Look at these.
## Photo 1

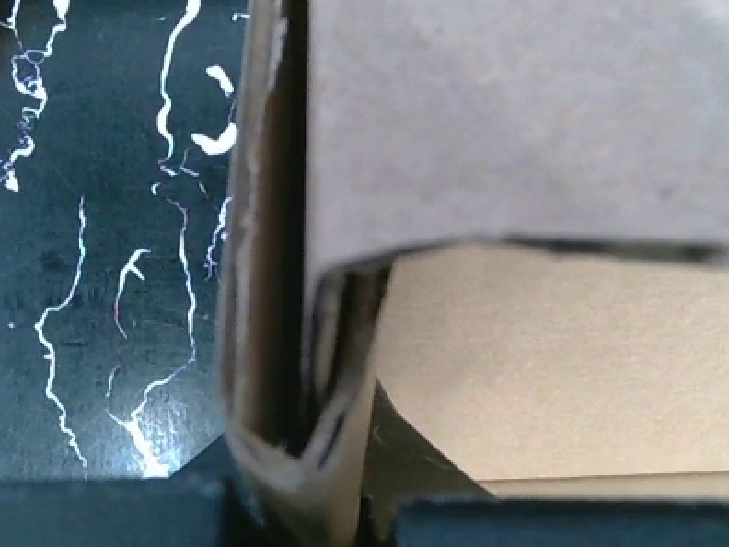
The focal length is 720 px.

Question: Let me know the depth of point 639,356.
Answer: Approximately 0.179 m.

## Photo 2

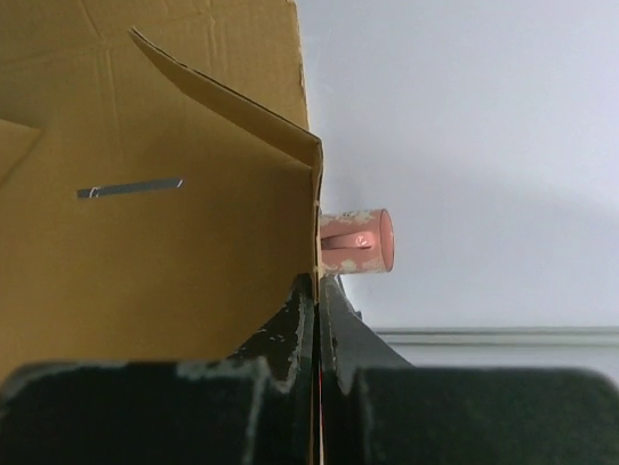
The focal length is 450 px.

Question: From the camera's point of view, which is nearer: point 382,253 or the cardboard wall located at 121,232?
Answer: The cardboard wall located at 121,232 is in front.

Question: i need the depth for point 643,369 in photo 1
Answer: The camera is 0.181 m from point 643,369 in photo 1.

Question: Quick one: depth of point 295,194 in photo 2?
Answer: About 0.172 m.

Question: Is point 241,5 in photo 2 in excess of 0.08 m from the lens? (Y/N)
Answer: Y

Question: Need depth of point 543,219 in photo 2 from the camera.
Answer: 0.654 m or so.

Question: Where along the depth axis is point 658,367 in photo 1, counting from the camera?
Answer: It's 0.181 m away.

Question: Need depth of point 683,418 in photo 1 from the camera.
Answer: I'd say 0.191 m.

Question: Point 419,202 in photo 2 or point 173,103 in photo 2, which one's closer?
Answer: Pretty sure it's point 173,103 in photo 2.

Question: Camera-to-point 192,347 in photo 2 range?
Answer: Depth: 0.181 m.

